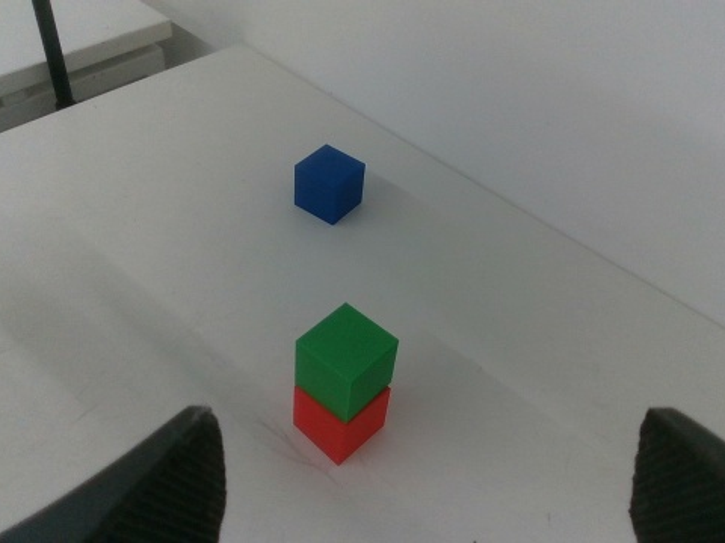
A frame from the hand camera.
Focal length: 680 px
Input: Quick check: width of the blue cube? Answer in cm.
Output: 8.1 centimeters
